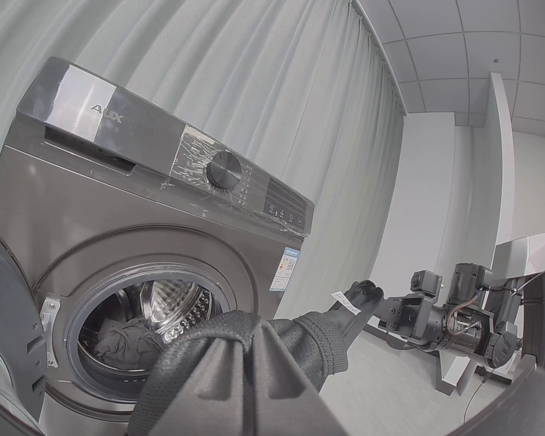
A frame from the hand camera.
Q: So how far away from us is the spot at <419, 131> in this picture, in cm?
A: About 244.0 cm.
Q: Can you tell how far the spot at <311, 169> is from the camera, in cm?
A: Close to 120.2 cm.
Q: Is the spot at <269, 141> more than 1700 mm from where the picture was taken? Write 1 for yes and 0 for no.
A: 0
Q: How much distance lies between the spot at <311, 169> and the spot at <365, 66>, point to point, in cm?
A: Approximately 133.3 cm.
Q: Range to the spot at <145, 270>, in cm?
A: Close to 27.2 cm.
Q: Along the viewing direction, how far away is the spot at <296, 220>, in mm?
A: I'd say 490 mm.
